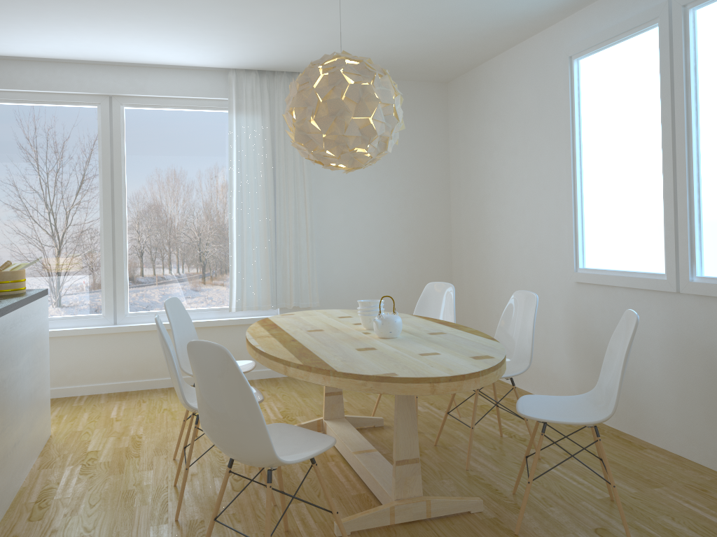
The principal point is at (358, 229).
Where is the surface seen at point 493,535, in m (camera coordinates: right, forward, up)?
(0.55, 2.54, -1.26)

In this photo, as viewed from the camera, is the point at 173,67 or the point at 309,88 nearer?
the point at 309,88

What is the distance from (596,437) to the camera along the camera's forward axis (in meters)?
2.80

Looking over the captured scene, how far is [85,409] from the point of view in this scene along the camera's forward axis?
460cm

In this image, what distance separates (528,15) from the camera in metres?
4.17

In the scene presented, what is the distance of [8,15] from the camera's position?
13.0 ft

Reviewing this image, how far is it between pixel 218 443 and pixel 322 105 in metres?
1.63

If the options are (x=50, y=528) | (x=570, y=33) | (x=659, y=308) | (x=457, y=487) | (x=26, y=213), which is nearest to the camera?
(x=50, y=528)

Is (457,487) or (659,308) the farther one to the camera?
(659,308)

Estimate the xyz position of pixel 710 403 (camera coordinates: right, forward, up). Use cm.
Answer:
(181, 318, -90)

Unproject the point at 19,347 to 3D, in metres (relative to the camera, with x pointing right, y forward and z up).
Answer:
(-1.76, 3.21, -0.61)

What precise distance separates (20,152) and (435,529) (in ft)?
14.1

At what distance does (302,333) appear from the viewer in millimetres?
3340

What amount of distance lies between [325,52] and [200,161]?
1468 mm

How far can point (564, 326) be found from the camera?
4.35 meters

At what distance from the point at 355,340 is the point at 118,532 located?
1.33 m

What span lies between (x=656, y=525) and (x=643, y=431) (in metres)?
1.13

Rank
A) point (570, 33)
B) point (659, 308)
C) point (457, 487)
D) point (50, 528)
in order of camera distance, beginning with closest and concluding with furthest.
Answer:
point (50, 528)
point (457, 487)
point (659, 308)
point (570, 33)

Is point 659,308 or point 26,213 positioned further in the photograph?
point 26,213

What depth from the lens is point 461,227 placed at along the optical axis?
581cm

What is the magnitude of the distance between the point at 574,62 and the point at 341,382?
287cm

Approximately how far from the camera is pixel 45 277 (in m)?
5.04

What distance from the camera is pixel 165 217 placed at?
5.32m
